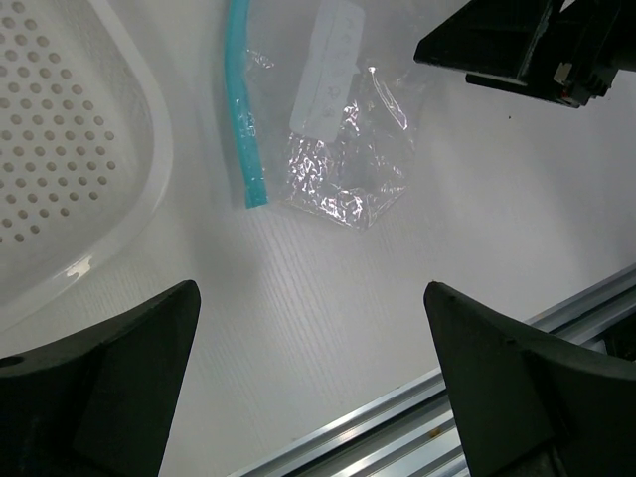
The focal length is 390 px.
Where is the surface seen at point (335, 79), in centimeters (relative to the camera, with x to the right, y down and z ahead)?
(1.3, -13.6, 32.4)

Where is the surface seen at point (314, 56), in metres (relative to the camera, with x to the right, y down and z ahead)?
(-0.004, -0.154, 0.319)

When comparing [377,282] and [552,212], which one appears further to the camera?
[552,212]

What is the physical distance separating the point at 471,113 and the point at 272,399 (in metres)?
0.315

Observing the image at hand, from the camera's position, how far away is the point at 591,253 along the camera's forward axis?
0.418 metres

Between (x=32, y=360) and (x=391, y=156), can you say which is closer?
(x=32, y=360)

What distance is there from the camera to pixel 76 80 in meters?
0.264

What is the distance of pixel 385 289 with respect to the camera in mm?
343

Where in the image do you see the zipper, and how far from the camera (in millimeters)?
(240, 119), 299 millimeters

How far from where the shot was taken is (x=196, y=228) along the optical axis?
29.4 cm

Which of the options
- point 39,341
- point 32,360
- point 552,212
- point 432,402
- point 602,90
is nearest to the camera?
point 32,360

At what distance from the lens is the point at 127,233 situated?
0.201 m

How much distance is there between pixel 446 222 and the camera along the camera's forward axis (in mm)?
361

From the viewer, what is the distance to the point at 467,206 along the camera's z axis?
0.367 metres

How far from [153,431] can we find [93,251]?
12.3 cm

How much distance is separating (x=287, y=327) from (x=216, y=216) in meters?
0.106

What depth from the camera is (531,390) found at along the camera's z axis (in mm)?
78

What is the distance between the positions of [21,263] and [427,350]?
1.077 ft
